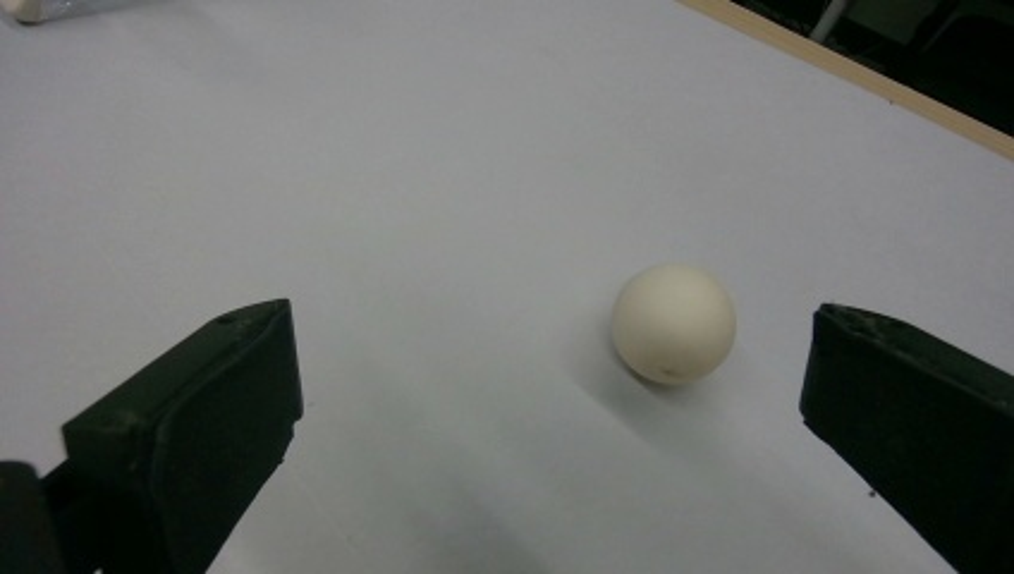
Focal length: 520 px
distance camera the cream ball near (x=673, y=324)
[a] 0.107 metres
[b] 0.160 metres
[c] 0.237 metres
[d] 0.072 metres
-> [b] 0.160 metres
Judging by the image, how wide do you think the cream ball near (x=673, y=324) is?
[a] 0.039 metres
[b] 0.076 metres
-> [a] 0.039 metres
